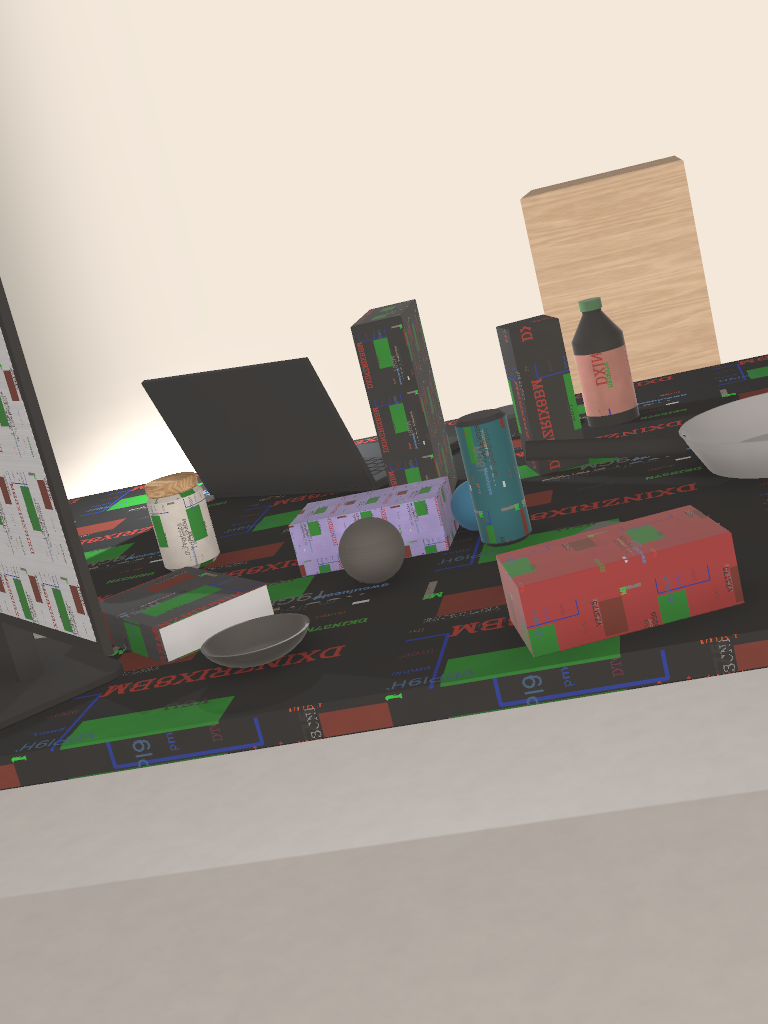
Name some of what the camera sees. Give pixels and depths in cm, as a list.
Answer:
- box (403, 395): 157.1 cm
- ball (371, 550): 135.3 cm

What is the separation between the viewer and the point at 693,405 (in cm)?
184.5

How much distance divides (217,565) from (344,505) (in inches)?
8.27

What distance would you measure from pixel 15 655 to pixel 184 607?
6.50 inches

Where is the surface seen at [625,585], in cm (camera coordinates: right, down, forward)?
(18.8, 5.7, 107.6)

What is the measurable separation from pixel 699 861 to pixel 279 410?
1.28 metres

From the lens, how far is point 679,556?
107.5cm

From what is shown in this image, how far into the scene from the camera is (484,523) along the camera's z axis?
1408 mm

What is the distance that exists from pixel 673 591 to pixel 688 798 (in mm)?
1806

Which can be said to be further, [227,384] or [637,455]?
[227,384]

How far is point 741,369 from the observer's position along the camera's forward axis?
2.00 meters

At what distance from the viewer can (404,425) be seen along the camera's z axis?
62.19 inches

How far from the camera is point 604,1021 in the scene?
2.15 m

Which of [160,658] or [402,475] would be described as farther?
[402,475]

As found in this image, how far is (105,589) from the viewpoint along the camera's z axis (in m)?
1.64

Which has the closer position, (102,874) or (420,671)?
(420,671)

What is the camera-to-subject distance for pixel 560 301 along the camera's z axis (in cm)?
437.3

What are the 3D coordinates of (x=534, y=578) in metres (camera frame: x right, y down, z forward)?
(0.118, 0.052, 1.080)
